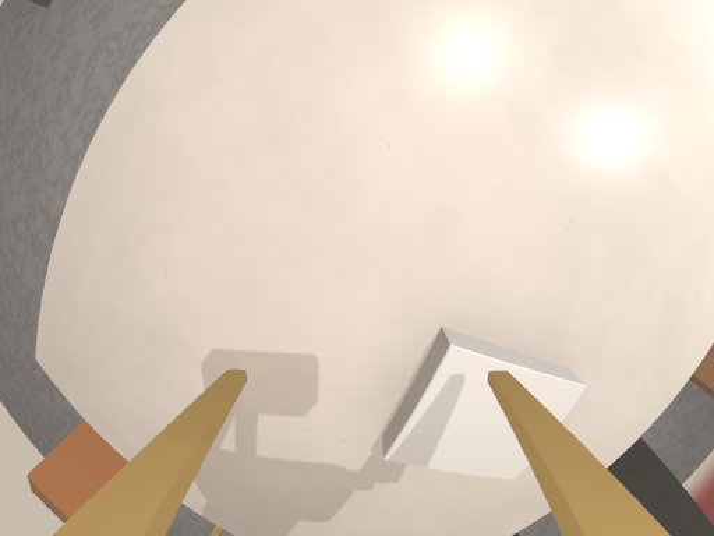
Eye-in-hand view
<question>From the camera's viewpoint, is the box seen at (467, 411) closer in than the spot at (268, 475)? Format: JSON</question>
<answer>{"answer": true}</answer>
<question>Tell me which of the spot at (446, 275) and the spot at (239, 438) is more distant from the lens. Format: JSON</question>
<answer>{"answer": "spot at (239, 438)"}</answer>
<question>what depth is the spot at (247, 203) at
Use mm. Format: JSON</question>
<answer>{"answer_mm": 163}</answer>
